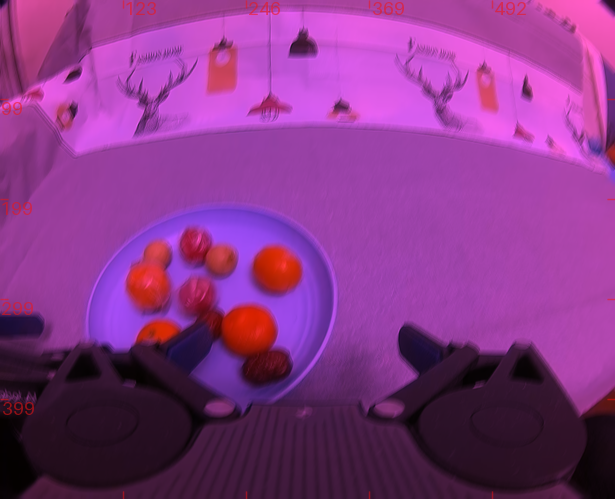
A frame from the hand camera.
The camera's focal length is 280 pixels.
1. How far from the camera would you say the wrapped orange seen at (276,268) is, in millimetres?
214
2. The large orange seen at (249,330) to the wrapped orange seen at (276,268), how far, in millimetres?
54
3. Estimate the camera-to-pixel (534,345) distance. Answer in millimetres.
191
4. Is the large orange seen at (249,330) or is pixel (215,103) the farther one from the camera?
pixel (215,103)
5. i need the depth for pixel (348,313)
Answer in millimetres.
223
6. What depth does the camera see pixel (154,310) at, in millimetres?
209
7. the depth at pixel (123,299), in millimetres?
214
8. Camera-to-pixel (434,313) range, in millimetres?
221
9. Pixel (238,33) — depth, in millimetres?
454
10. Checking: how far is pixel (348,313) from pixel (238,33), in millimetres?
578
